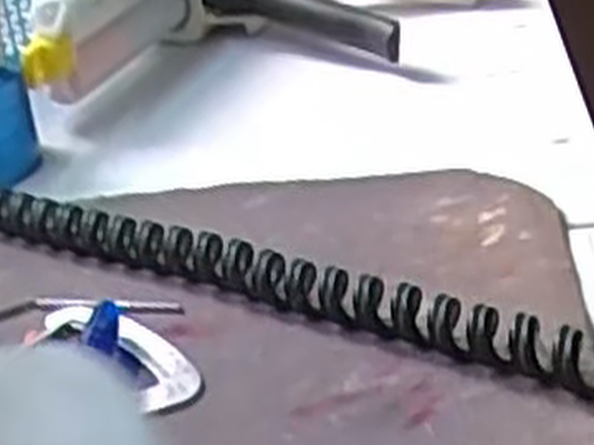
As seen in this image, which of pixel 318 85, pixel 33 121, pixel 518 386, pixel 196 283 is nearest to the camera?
pixel 518 386

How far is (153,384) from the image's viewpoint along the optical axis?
1.024ft

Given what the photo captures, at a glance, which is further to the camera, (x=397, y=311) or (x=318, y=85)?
(x=318, y=85)

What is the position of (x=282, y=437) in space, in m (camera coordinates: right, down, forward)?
(-0.003, 0.049, 0.288)

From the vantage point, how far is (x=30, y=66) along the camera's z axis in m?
0.46

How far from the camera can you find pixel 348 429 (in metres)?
0.28

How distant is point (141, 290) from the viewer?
358 millimetres

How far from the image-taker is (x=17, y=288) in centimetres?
37.1

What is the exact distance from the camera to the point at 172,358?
1.044ft

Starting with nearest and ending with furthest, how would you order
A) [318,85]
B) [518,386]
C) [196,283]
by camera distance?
1. [518,386]
2. [196,283]
3. [318,85]

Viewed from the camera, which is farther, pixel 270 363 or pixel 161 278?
pixel 161 278

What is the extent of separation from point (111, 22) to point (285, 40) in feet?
0.26

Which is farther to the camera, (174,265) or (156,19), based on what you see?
(156,19)

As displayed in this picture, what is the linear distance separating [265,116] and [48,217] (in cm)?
18.0

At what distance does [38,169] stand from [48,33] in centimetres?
5.1

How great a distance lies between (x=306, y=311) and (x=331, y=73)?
20.6 centimetres

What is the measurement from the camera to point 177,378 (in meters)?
0.31

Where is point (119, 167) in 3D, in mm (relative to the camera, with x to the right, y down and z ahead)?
(-64, -20, 451)

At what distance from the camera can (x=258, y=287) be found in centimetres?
33.8

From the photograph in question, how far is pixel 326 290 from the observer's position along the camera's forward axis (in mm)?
324

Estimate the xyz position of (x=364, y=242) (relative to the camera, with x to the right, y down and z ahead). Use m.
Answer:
(0.020, 0.006, 0.367)

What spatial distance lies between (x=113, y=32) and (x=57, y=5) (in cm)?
3.8
